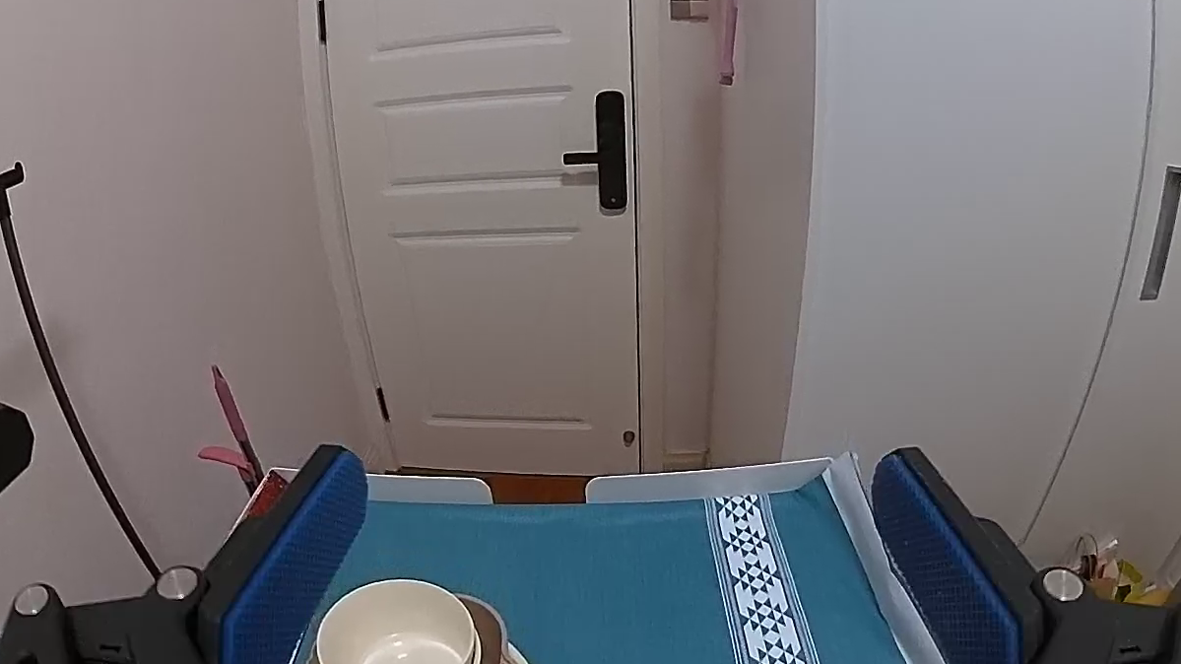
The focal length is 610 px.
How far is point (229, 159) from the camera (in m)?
1.077
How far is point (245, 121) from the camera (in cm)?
112.7
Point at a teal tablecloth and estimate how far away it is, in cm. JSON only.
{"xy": [615, 595], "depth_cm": 52.9}
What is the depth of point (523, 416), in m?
1.767
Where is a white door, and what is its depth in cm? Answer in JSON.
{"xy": [477, 83], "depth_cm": 141.7}
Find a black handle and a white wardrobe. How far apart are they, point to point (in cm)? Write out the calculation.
Black handle: at (605, 152), depth ≈ 147.0 cm
White wardrobe: at (1009, 102), depth ≈ 59.7 cm
Difference across the image ≈ 50.7 cm
Depth difference = 147.0 - 59.7 = 87.3 cm
Straight-line distance = sqrt(difference across the image^2 + depth difference^2) = sqrt(50.7^2 + 87.3^2) = 101.0 cm
